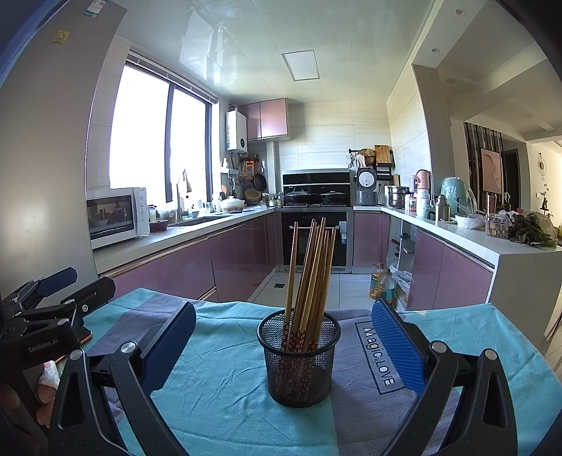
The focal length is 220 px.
Looking through the camera, the point at x=373, y=293 is about 1.78 m away.
The depth at the point at x=124, y=111 is 1.02 m.
The point at x=271, y=136 sits 2.51 m from the camera.
Given the point at x=328, y=210 and the point at x=453, y=213, the farther one from the lens is the point at x=328, y=210.
A straight line from the point at x=328, y=210 to the point at x=152, y=173 would be 1.78 m long.
In this photo, of the point at x=400, y=139 and the point at x=152, y=173, the more distant one is the point at x=400, y=139.
A straight line from the point at x=124, y=111 to the point at x=453, y=213 would be 2.51 m long.
A string stretched from the point at x=373, y=293 to the point at x=400, y=139 would measure 1.78 m.
